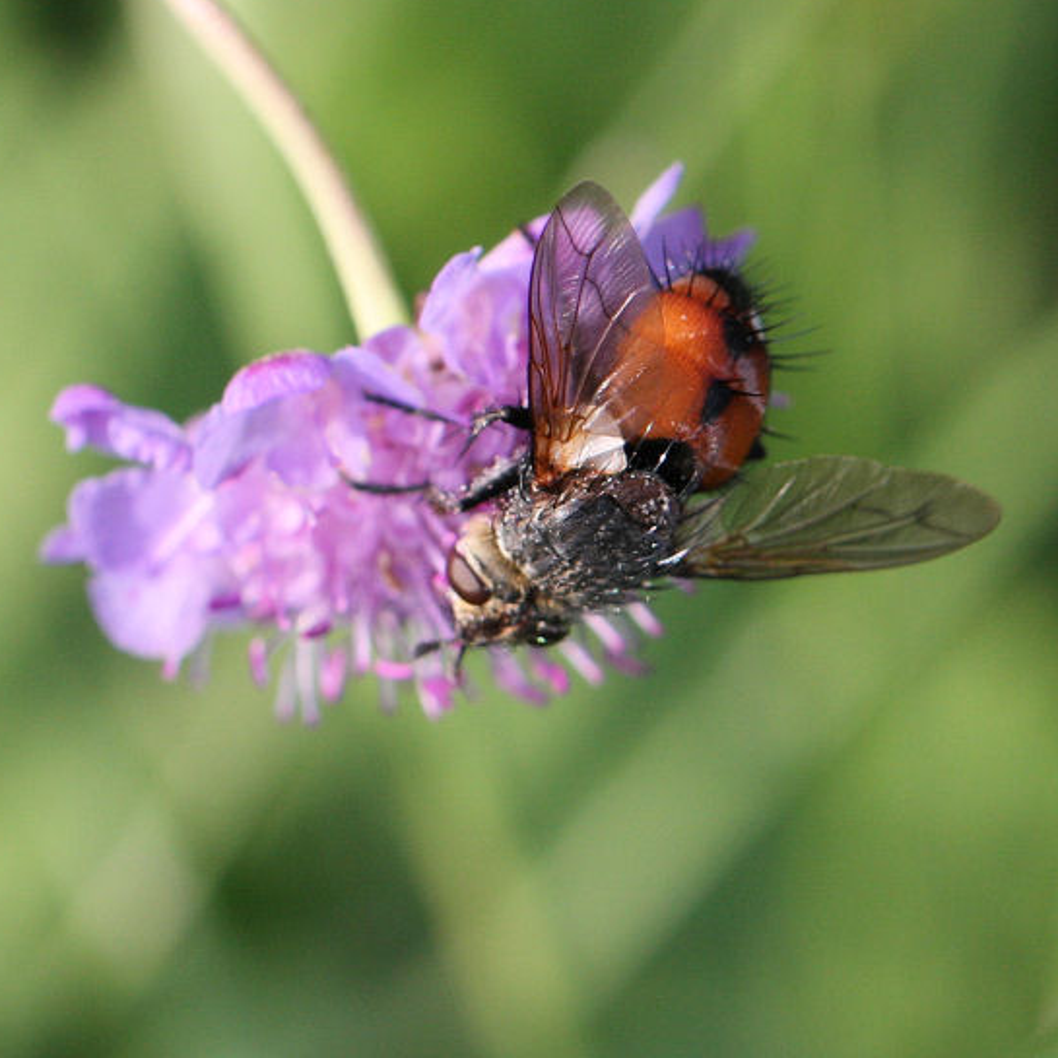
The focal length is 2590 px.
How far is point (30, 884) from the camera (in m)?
0.103
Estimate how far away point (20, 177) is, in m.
0.110
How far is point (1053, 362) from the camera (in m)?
0.109
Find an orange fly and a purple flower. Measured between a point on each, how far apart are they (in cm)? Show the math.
Orange fly: at (661, 451), depth ≈ 7.5 cm
Purple flower: at (303, 503), depth ≈ 7.6 cm
Offset in the image plane ≈ 1.1 cm
Depth offset = 7.6 - 7.5 = 0.1 cm
Straight-line distance = √(offset in the image plane² + depth offset²) = √(1.1² + 0.1²) = 1.1 cm
